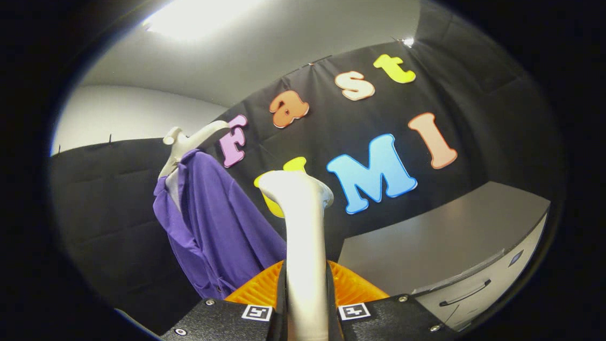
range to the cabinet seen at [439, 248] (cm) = 22
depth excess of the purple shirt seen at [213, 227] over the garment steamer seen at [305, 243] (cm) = 20
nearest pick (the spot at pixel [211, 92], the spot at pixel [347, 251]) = spot at pixel [347, 251]
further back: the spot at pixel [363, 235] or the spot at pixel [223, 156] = spot at pixel [223, 156]
